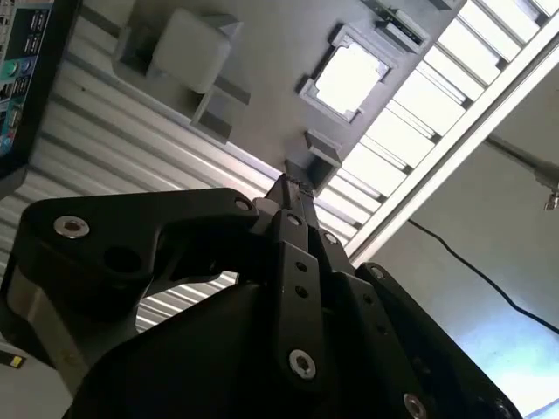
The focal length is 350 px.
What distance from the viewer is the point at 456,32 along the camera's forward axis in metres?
0.287

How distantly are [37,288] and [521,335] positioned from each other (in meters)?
2.198

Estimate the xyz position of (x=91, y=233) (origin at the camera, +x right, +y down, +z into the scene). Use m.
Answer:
(-0.040, 0.005, 0.073)

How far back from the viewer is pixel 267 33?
277 millimetres

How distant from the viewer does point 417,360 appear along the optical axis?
0.089m

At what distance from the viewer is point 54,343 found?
0.070 meters

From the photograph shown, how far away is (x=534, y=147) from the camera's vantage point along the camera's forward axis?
1.232 m

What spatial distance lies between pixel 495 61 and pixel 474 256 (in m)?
1.374

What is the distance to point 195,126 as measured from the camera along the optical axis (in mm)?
274

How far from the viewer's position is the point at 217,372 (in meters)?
0.063

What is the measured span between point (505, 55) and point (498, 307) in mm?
1692

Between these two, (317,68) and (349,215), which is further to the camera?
(349,215)

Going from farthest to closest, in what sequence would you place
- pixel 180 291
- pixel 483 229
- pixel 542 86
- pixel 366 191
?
pixel 483 229 → pixel 542 86 → pixel 180 291 → pixel 366 191

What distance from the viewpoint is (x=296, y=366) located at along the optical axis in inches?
2.46

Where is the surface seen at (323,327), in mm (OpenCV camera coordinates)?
(10, 27, 79)

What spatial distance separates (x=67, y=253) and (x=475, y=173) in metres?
1.432

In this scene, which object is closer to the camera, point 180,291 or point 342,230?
point 342,230

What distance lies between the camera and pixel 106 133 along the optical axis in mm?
320

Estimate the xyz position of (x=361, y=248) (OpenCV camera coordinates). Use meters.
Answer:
(0.095, 0.046, 0.400)

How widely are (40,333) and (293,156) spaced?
276mm

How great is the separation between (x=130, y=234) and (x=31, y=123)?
0.289m

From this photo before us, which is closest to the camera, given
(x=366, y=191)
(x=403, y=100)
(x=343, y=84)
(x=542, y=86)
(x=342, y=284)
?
(x=342, y=284)

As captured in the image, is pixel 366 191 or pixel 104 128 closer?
pixel 104 128
